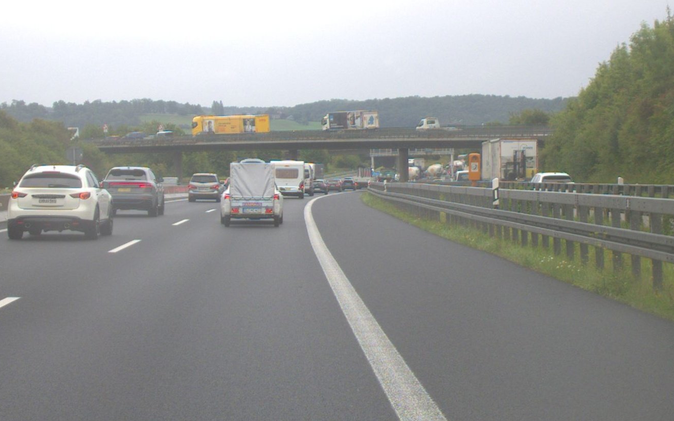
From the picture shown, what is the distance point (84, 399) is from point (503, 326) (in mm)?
6771

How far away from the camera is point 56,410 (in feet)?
36.4

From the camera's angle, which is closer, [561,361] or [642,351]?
[561,361]

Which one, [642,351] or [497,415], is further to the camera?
[642,351]

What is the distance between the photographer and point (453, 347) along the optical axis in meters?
15.1

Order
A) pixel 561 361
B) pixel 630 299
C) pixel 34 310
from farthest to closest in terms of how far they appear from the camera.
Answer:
pixel 630 299
pixel 34 310
pixel 561 361

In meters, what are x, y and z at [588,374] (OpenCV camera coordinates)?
(1.91, 1.24, 13.39)

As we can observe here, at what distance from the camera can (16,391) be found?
11.9 metres

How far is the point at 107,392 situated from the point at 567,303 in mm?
9120

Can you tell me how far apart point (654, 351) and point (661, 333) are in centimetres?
148

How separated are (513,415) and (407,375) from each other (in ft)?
6.94

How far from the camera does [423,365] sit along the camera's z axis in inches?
539

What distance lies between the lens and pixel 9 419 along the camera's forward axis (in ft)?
34.9

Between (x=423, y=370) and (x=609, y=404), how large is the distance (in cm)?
203

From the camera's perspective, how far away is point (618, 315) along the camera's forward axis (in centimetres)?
1871

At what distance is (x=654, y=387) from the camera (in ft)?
41.0

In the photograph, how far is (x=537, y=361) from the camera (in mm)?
14156

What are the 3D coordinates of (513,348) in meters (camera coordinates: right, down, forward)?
(1.51, 1.17, 15.07)

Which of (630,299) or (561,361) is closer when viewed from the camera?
(561,361)

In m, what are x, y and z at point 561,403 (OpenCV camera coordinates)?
(1.48, 1.27, 11.63)

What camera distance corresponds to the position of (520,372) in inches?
530

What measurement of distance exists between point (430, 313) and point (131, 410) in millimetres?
7896

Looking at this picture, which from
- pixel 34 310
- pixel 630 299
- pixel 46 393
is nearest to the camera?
pixel 46 393
